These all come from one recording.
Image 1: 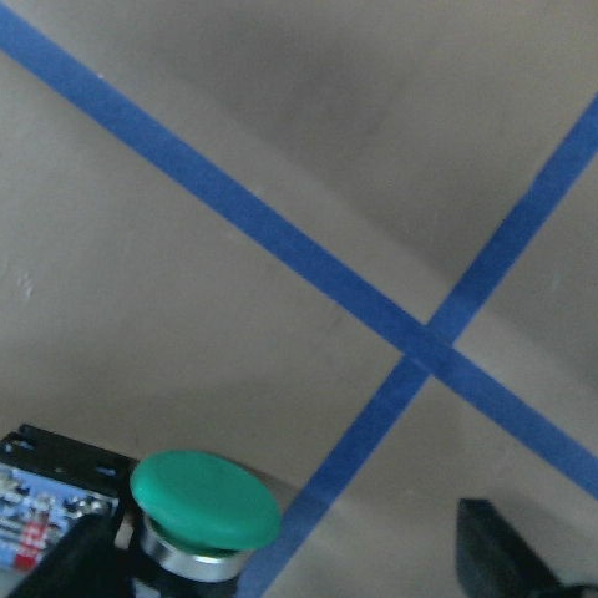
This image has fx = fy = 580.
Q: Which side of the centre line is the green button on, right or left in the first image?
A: Left
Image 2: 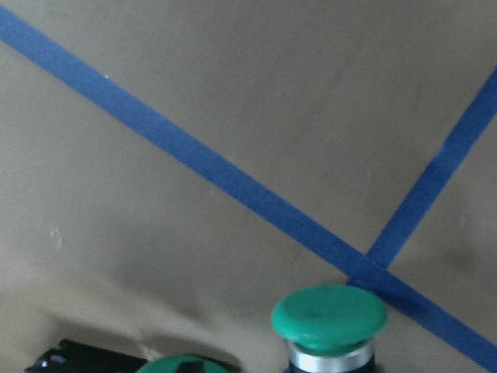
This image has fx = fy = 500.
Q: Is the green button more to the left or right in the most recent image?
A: Right
